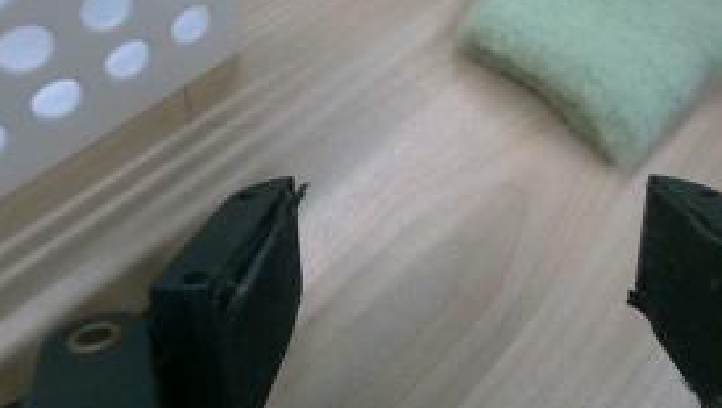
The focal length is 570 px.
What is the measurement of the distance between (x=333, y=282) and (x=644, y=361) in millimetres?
72

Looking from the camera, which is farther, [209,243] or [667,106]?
[667,106]

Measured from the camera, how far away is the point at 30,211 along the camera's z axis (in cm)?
12.7

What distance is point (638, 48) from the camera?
0.14 meters

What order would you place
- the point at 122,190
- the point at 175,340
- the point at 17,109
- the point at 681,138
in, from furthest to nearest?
the point at 681,138 > the point at 122,190 > the point at 17,109 > the point at 175,340

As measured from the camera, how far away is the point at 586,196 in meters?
0.14

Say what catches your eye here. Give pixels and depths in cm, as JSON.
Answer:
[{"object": "white basket", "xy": [38, 30], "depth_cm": 9.8}, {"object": "flat sock", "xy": [636, 17], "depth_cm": 14.5}]

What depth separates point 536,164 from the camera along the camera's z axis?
14.3 centimetres

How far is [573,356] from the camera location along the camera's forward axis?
0.407 feet

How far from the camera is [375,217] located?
13.4 centimetres

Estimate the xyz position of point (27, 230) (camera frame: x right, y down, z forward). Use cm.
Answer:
(-6.8, 0.5, 12.5)

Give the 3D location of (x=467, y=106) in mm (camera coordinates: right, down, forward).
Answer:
(28, -26, 149)

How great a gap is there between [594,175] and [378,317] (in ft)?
0.22

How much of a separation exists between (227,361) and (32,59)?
2.66 inches

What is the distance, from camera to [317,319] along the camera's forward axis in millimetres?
123

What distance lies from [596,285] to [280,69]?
0.311 ft

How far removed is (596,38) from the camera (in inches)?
5.60
